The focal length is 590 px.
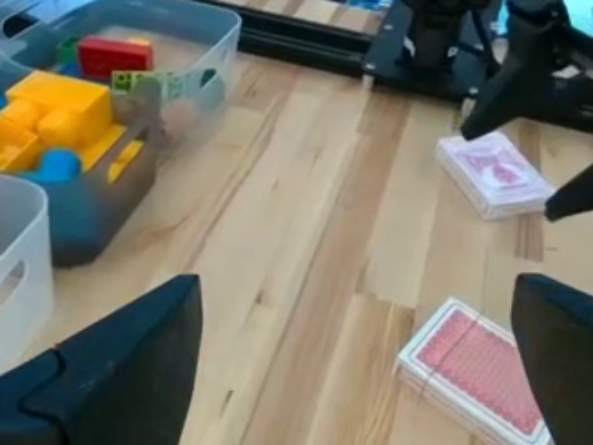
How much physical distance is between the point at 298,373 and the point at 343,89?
34.1cm

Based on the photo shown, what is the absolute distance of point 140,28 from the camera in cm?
60.6

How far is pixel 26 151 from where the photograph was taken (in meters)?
0.399

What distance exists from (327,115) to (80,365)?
0.514 meters

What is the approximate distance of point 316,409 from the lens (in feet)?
1.113

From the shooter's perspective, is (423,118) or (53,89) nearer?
(53,89)

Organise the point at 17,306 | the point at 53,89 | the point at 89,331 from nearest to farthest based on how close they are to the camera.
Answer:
1. the point at 89,331
2. the point at 17,306
3. the point at 53,89

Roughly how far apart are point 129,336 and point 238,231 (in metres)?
0.364

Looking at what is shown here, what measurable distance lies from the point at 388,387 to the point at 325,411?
4.2 cm

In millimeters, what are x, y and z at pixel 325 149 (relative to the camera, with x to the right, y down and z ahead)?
(26, -65, 525)

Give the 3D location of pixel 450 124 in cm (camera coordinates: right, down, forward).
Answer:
(15.3, -9.7, 57.3)

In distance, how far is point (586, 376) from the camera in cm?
8.3

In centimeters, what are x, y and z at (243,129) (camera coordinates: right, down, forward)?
(-4.8, -8.5, 53.9)

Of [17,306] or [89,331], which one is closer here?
[89,331]

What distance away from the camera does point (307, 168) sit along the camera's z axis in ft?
1.656

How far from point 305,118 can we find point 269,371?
28.0cm

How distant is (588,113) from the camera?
1.895ft

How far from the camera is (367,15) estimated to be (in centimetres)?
73.9

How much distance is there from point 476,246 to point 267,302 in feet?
0.559

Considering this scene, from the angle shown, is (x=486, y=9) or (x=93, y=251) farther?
(x=486, y=9)

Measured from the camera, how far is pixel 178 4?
560 mm

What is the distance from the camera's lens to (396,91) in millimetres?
612

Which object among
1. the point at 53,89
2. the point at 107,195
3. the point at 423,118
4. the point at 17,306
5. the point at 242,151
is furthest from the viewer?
the point at 423,118
